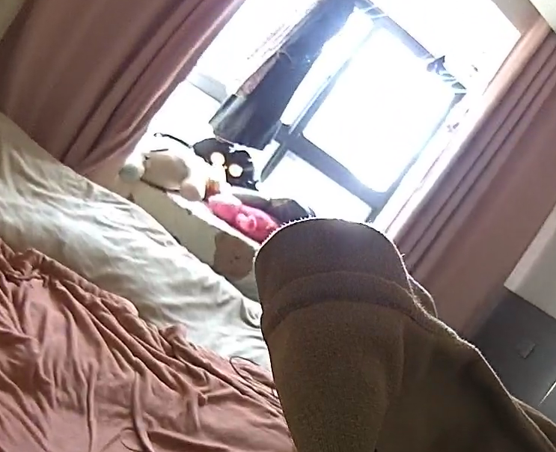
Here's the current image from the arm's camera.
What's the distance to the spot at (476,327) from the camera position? Approximately 2.15 m
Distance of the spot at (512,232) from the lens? Approximately 2.06 m
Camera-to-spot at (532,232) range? Approximately 2.09 m
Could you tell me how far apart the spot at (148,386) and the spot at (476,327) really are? Approximately 1.84 m
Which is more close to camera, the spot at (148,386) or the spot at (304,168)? The spot at (148,386)
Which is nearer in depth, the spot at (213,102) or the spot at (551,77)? The spot at (551,77)
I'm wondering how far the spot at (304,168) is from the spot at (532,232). Approximately 1.37 m
